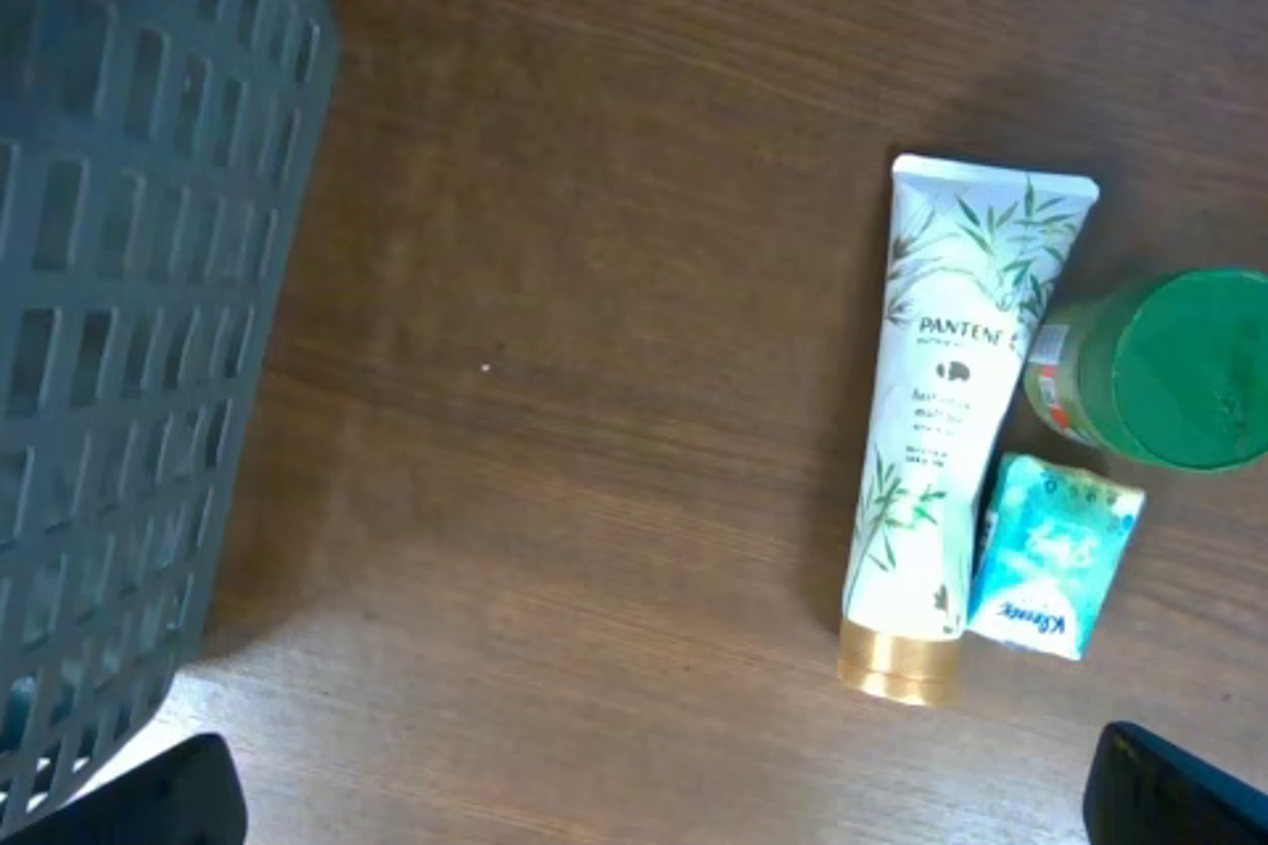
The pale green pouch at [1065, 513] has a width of 5.1 cm.
